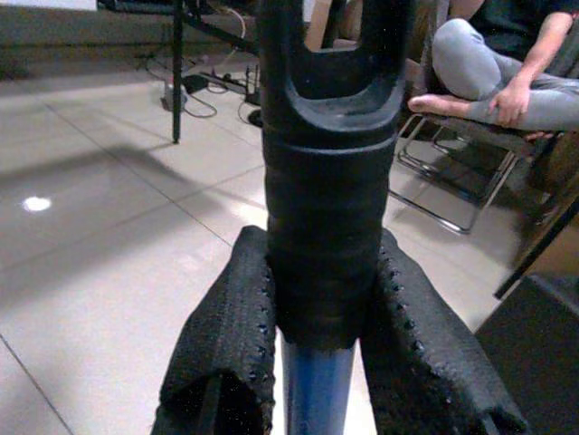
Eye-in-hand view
[request] Compute the depth of the blue shaft at (317, 399) in camera coordinates. I need it in millimetres. Just the number.
[reply] 96
[request] Work out how far the spot at (532, 260) is from the camera's viewpoint. I need it in millimetres. Just the number.
[reply] 1029
[request] How distant is the spot at (324, 229) from the blue shaft at (317, 399) (millimetres)? Just the number.
[reply] 56
[request] The spot at (314, 296) — depth (millimetres)? Just the number.
[reply] 73
[request] How far back from the lens is the spot at (74, 244) (millimetres)? Just the number.
[reply] 914
[request] I'd like the distance from the camera to the spot at (94, 223). I need it in millimetres. Just the number.
[reply] 981
